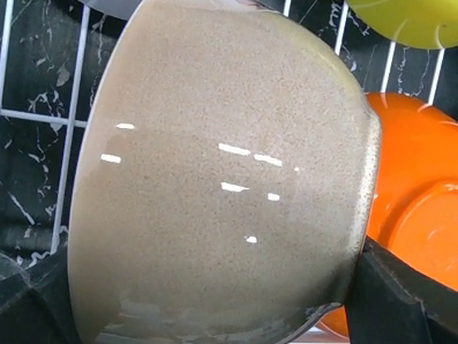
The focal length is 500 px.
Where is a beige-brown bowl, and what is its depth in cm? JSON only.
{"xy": [224, 184], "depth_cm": 9.9}
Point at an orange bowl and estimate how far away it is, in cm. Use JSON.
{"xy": [438, 217], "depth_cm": 18.6}
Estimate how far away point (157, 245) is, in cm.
9.8
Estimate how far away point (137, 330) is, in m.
0.106
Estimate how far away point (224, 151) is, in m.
0.099
